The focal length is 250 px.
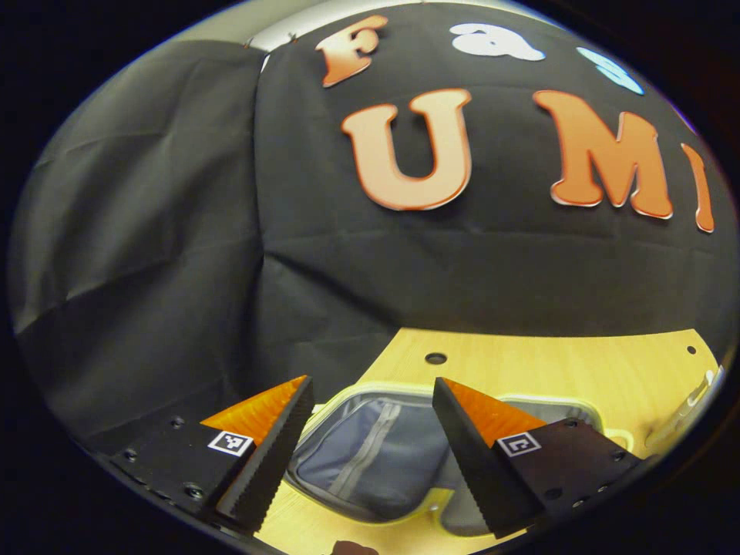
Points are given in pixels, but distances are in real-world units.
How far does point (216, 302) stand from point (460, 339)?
0.701 meters

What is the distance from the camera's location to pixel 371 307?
72.3cm

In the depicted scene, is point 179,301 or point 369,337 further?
point 369,337

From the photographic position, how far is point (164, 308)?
45.4 centimetres

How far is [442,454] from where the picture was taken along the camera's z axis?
26.6cm

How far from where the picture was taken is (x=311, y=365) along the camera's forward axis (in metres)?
0.828

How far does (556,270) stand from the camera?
469 mm

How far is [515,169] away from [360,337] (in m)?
0.714

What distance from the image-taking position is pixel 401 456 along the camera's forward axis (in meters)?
0.275

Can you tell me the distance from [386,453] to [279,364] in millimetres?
621

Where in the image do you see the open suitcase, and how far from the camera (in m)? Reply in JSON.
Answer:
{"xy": [375, 454], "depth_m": 0.283}

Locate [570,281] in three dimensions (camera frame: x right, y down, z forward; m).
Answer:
(0.495, 0.008, 0.465)

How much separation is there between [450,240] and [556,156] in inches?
13.54

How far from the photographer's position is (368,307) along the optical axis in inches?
28.70

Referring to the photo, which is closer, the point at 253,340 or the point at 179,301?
the point at 179,301

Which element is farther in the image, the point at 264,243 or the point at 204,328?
the point at 264,243

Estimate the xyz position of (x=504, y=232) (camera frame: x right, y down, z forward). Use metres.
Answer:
(0.294, -0.114, 0.476)

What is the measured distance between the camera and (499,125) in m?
0.361
